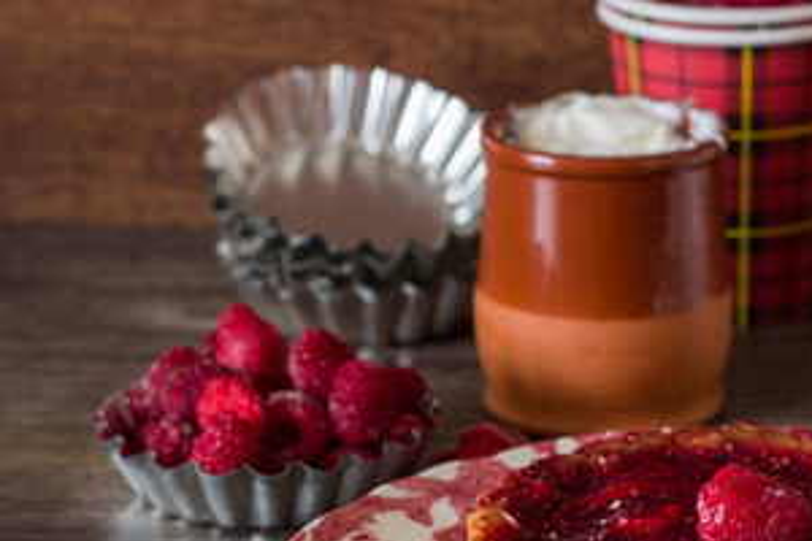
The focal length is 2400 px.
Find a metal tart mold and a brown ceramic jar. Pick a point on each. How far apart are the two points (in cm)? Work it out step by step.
Metal tart mold: pixel (263, 488), depth ≈ 58.0 cm
Brown ceramic jar: pixel (602, 288), depth ≈ 63.5 cm
Offset in the image plane ≈ 9.6 cm
Depth offset = 63.5 − 58.0 = 5.5 cm
Distance = √(offset in the image plane² + depth offset²) = √(9.6² + 5.5²) = 11.1 cm
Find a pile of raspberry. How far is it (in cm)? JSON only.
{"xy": [269, 401], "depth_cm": 59.4}
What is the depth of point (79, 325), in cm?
73.7
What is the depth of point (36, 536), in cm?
59.9
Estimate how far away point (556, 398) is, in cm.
65.0
